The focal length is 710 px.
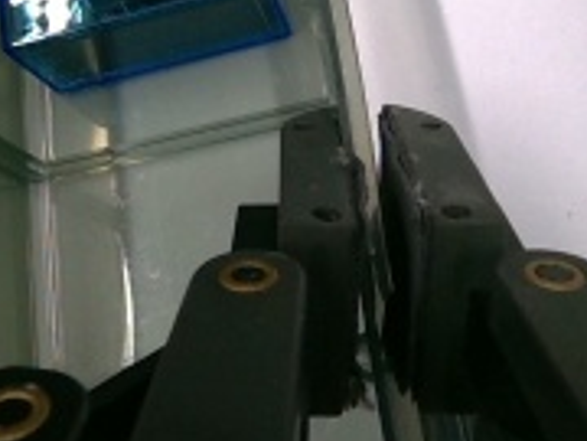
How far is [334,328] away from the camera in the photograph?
7.9 centimetres

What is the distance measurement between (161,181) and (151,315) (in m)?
0.025

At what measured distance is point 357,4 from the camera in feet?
0.455

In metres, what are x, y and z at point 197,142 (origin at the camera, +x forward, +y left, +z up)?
(0.137, 0.019, 0.015)

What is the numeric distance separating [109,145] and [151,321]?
1.43 inches

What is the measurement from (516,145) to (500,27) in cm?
2.4

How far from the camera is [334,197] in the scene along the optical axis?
8.2 cm

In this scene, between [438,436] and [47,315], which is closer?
[438,436]

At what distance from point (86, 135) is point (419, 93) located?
66 millimetres

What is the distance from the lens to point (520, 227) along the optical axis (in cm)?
12.2

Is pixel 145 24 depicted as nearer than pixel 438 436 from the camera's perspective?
No

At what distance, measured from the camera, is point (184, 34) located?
13.1 centimetres

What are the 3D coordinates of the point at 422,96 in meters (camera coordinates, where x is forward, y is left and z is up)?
(0.131, -0.024, 0.023)

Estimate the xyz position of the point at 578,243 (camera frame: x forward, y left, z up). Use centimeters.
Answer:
(11.9, -4.8, -0.4)

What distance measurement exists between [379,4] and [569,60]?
3.8 cm

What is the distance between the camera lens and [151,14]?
0.404 feet

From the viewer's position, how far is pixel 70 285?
136 mm

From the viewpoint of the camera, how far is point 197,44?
13.5 cm

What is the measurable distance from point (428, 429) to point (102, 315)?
7.3 cm

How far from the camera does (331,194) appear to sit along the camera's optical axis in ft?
0.273

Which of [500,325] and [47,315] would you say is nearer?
[500,325]
